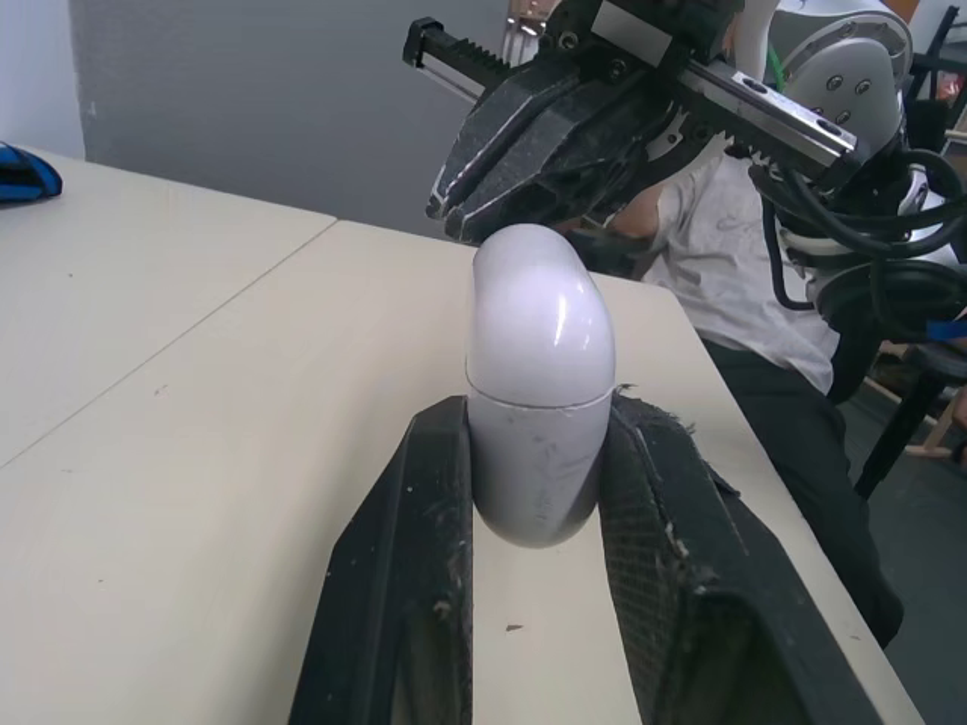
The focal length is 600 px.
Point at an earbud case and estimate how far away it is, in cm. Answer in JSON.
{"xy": [538, 396], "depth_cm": 7.6}
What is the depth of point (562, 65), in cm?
13.0
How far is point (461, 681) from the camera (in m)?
0.063
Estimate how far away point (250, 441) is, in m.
0.285
